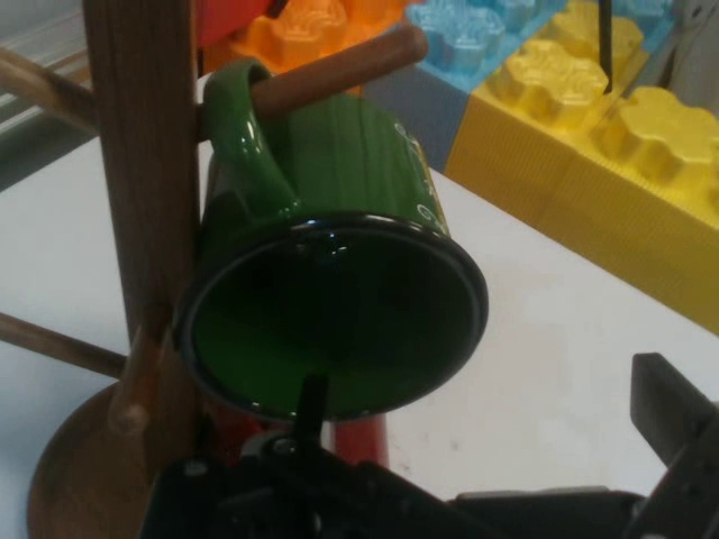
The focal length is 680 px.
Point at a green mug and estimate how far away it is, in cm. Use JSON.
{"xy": [333, 274], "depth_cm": 25.8}
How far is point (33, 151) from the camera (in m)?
0.732
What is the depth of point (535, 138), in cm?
88.0
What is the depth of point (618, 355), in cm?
51.2
